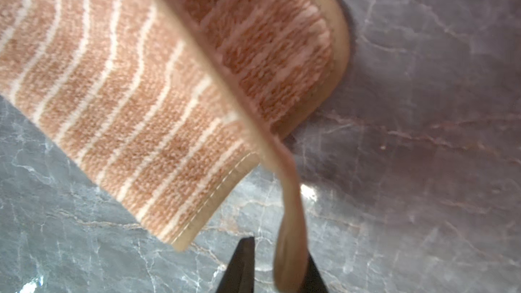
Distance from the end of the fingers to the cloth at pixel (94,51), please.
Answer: 10.9 cm
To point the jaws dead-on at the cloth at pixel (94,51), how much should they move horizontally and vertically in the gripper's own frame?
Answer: left 7.8 cm, up 6.3 cm
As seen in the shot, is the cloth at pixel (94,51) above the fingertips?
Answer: yes
